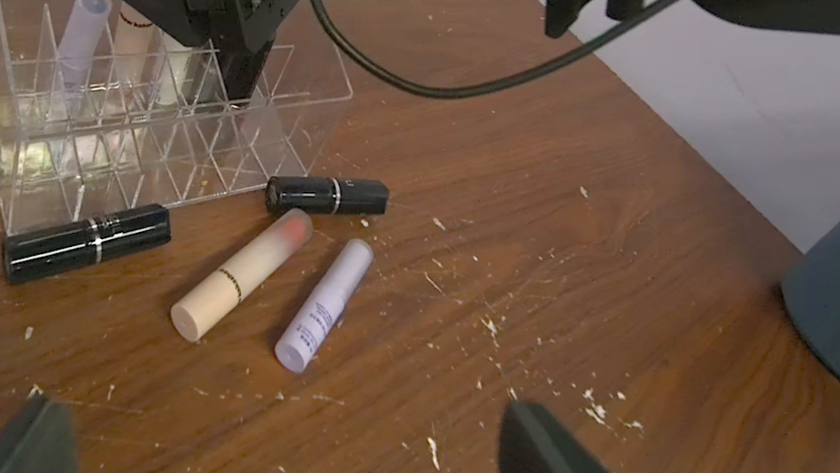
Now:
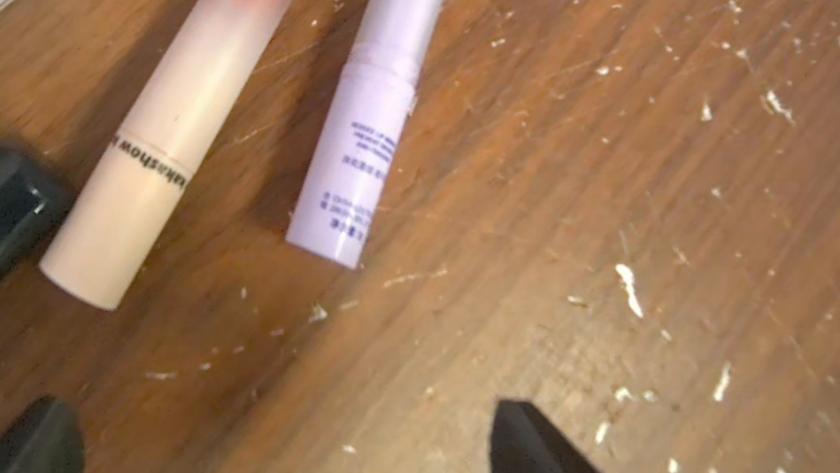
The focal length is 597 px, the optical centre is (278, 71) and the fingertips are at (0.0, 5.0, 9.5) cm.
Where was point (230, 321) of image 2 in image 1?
[238, 381]
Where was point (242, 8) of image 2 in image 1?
[279, 241]
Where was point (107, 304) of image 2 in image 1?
[194, 340]
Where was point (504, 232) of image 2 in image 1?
[374, 397]
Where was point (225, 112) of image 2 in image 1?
[262, 279]
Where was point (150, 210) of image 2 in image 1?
[226, 302]
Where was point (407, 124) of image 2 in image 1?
[334, 330]
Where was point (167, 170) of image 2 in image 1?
[238, 288]
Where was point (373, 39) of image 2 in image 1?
[331, 279]
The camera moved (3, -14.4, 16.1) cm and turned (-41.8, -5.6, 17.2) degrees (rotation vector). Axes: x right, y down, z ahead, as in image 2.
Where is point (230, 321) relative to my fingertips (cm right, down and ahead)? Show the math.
Same point in image 1: (238, 381)
Lens distortion: small
Without the rotation = (238, 381) rotated by (41.8, 5.6, -17.2) degrees = (321, -86)
Parallax in y = -86 - 321 = -407 px
Pixels from centre = -86 - 71 = -157 px
Depth = (focal length * move down - pixels from centre * move ahead) / parallax = (597 * (-14.4) - (-157) * 16.1) / (-407) = (-8596.8 - (-2527.7)) / (-407) = -6069.1 / (-407) = 14.9 cm
Right of the camera: about -1.2 cm
Down from the camera: about 5.8 cm
From the fingertips = (right, down, depth) - fingertips = (-1.2, 5.8, 14.9) - (0.0, 5.0, 9.5) = (-1.2, 0.8, 5.4) cm
Between the fingers? no
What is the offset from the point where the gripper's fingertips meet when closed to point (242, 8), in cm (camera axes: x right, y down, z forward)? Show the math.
Same point in image 1: (279, 241)
Lens distortion: small, but non-square pixels can throw off triangulation
Estimated depth: about 13.6 cm
Right of the camera = (x - centre x) * depth / focal length = (242 - 278) * 13.6 / 597 = -0.8 cm
Down from the camera = (y - centre y) * depth / focal length = (8 - 71) * 13.6 / 597 = -1.4 cm
From the fingertips = (right, down, depth) - fingertips = (-0.8, -1.4, 13.6) - (0.0, 5.0, 9.5) = (-0.8, -6.4, 4.1) cm
Between the fingers? no
